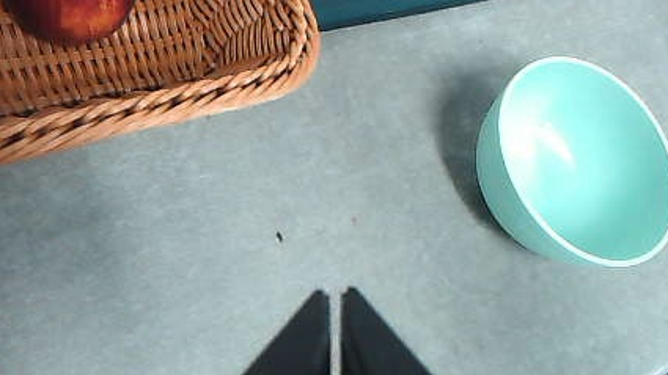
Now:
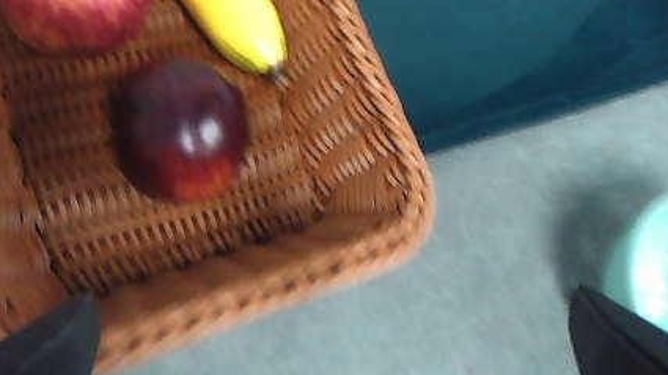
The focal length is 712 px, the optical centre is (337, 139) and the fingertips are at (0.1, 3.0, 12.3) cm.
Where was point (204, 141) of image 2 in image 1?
out of view
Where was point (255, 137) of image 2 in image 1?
out of view
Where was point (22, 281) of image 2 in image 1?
out of view
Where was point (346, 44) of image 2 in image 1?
out of view
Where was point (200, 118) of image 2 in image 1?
out of view
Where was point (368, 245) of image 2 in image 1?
[253, 74]
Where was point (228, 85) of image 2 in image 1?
out of view
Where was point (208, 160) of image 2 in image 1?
out of view
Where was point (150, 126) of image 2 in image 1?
out of view
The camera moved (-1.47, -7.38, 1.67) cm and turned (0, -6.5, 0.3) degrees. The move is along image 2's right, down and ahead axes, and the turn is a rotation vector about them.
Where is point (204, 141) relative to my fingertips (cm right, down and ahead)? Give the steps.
Match in image 1: out of view, so can't triangulate
Depth: about 29.3 cm
Right of the camera = (x - centre x) * depth / focal length = (204 - 337) * 29.3 / 712 = -5.5 cm
Down from the camera = (y - centre y) * depth / focal length = (141 - 139) * 29.3 / 712 = 0.1 cm
Offset = (right, down, depth) - fingertips = (-5.5, 0.1, 29.3) - (0.1, 3.0, 12.3) = (-5.6, -2.9, 17.0) cm
Between the fingers? no
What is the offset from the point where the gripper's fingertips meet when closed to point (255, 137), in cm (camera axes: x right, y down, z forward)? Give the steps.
Match in image 1: out of view, so can't triangulate
Depth: about 36.2 cm
Right of the camera = (x - centre x) * depth / focal length = (255 - 337) * 36.2 / 712 = -4.2 cm
Down from the camera = (y - centre y) * depth / focal length = (137 - 139) * 36.2 / 712 = -0.1 cm
Offset = (right, down, depth) - fingertips = (-4.2, -0.1, 36.2) - (0.1, 3.0, 12.3) = (-4.3, -3.1, 23.9) cm
Between the fingers? no
